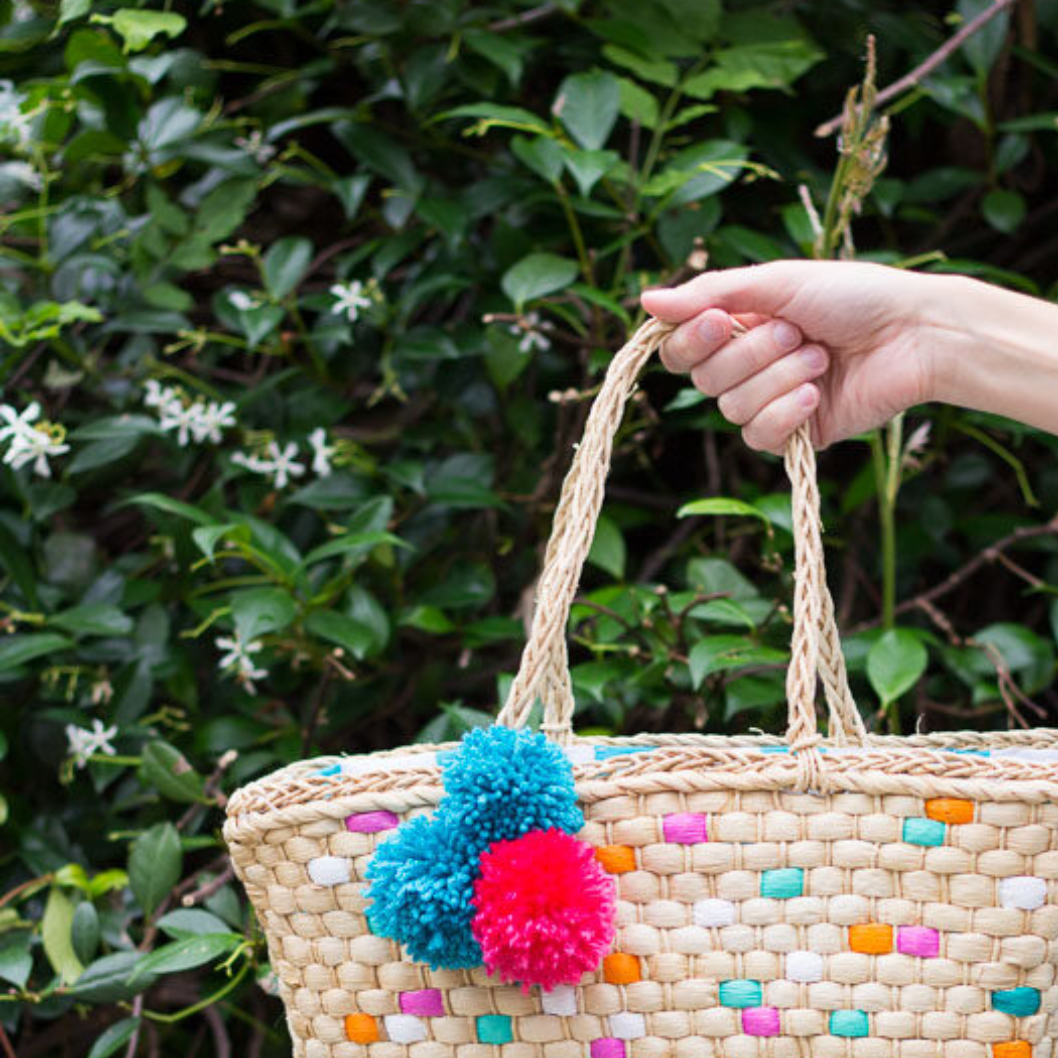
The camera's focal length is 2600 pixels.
Would the pink pom pom at x=543, y=909 go between two walls 0.03 m apart? True or false?
false
Would the yarn pom pom at x=426, y=891 go between two walls 0.2 m apart? True or false?
true
dist the woven straw basket at x=718, y=1000 to the pink pom pom at x=543, y=909?
~0.097 m
What's the camera's distance to the pink pom pom at x=543, y=909?
~1.094 m
